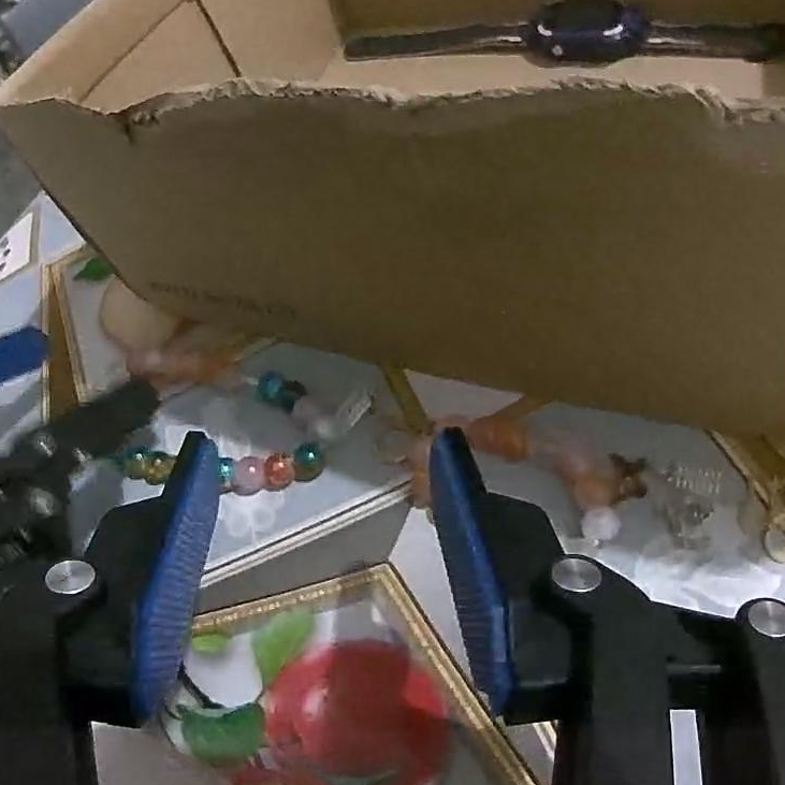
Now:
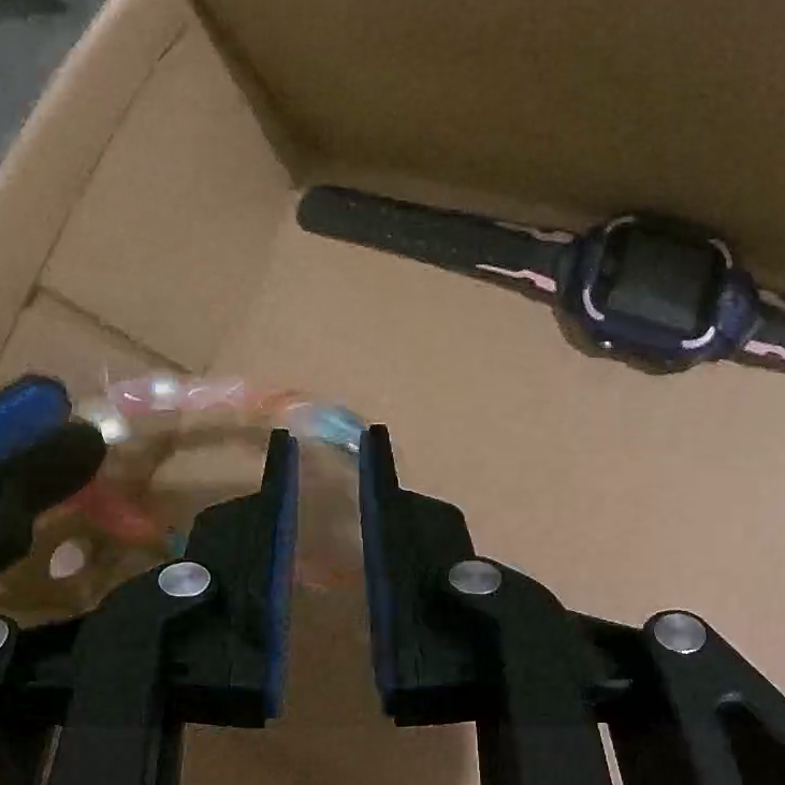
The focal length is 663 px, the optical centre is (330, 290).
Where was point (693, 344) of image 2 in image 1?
[610, 33]
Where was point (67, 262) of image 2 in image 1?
[213, 4]
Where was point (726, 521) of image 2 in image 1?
hidden
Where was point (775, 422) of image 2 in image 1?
[681, 70]
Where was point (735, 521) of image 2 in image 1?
hidden
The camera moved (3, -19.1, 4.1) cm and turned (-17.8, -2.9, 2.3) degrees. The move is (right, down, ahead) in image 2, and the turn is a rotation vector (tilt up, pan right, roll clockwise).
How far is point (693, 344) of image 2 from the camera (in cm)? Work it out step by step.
Same point in image 1: (610, 33)
Lens distortion: too large to triangulate
Estimated depth ≈ 14.8 cm
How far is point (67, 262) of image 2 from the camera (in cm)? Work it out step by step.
Same point in image 1: (213, 4)
Lens distortion: too large to triangulate
Estimated depth ≈ 17.9 cm
